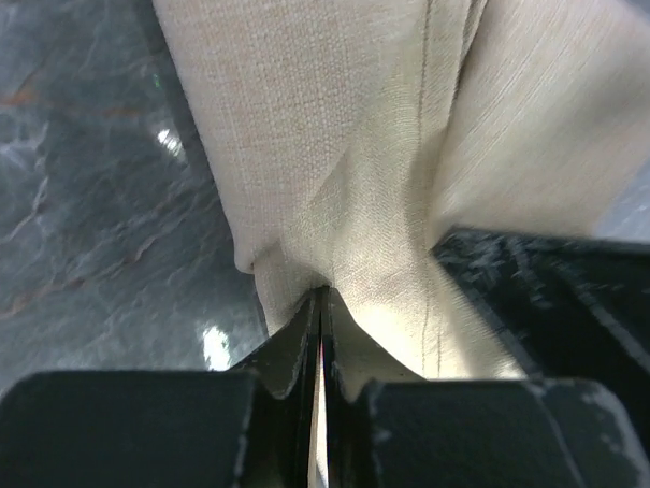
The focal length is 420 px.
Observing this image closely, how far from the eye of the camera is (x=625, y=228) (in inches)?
12.05

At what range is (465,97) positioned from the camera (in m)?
0.132

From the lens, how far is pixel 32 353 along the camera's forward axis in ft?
0.348

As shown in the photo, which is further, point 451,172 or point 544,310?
point 451,172

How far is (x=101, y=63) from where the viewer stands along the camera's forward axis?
0.293ft

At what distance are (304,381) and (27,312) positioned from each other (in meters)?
0.070

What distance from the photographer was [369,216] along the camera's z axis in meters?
0.138

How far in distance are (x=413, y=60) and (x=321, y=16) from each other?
0.108ft

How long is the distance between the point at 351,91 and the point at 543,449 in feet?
0.324

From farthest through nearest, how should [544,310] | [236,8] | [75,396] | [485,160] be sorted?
1. [485,160]
2. [544,310]
3. [236,8]
4. [75,396]

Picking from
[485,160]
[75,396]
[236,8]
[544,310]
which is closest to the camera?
[75,396]

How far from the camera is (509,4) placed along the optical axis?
123 millimetres

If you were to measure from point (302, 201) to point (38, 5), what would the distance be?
0.071 meters

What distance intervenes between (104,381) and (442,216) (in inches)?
4.75

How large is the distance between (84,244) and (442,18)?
0.113m

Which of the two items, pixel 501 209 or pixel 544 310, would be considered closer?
pixel 544 310

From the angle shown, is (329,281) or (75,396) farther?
(329,281)

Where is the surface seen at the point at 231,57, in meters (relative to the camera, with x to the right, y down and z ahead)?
(-0.021, -0.042, 0.095)

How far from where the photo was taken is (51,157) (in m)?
0.091

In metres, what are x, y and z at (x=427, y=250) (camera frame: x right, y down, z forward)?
(0.038, 0.003, 0.157)

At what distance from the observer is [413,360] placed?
18.5cm

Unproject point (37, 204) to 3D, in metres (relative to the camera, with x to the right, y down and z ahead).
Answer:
(-0.064, -0.009, 0.093)

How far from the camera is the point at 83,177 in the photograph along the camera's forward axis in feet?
0.316
